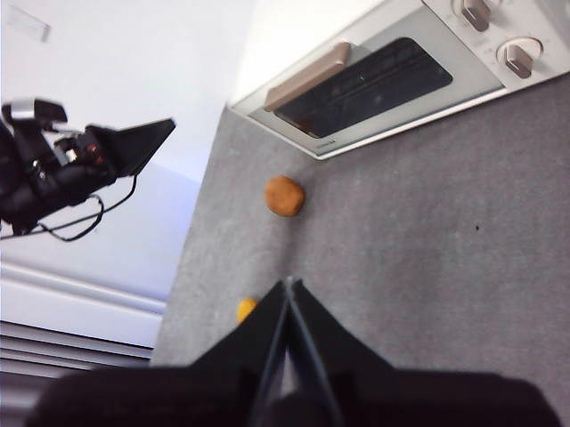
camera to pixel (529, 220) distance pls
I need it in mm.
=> It's 386 mm away.
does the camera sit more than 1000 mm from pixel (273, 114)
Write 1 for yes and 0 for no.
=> 0
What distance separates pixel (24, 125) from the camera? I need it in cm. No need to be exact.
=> That's 47 cm.
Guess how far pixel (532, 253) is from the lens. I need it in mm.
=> Roughly 374 mm from the viewpoint.
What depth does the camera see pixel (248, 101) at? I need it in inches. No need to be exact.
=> Roughly 21 in from the viewpoint.
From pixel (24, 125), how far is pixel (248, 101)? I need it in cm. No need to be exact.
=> They're about 26 cm apart.
